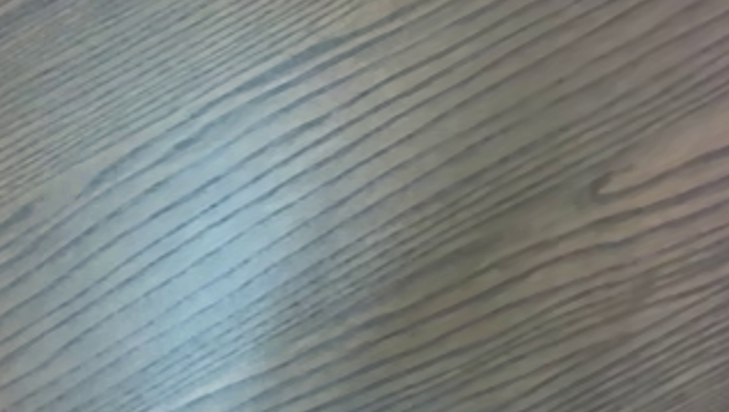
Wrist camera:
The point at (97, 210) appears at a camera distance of 35 centimetres.
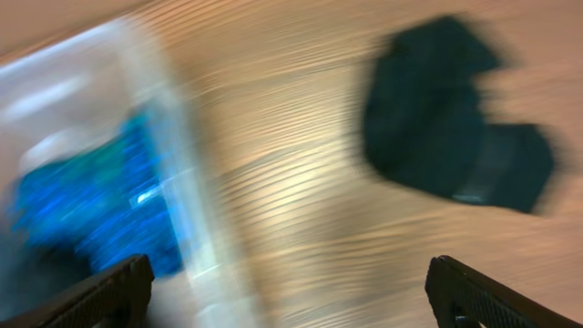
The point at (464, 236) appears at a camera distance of 34 centimetres.
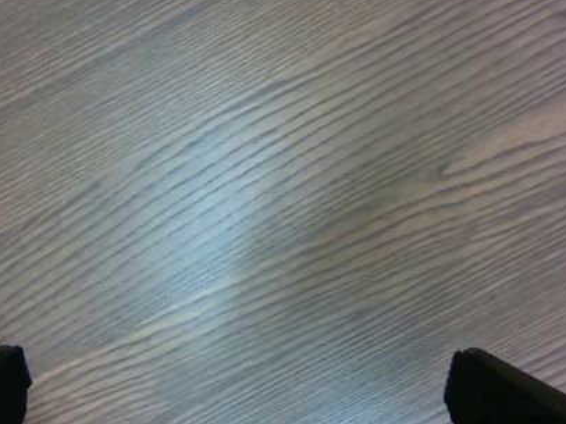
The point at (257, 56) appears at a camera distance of 36 centimetres.
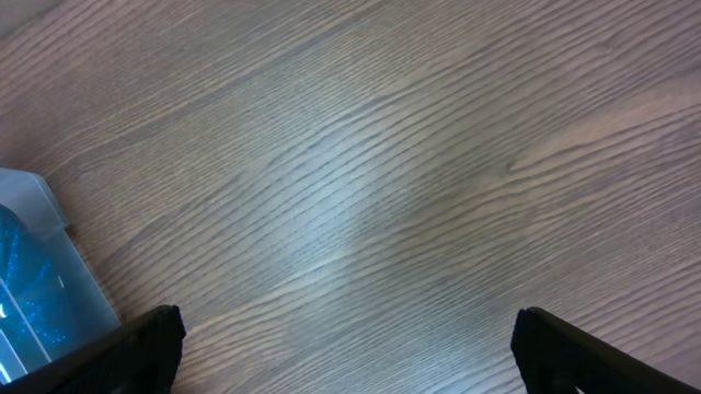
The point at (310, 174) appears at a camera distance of 36 centimetres.
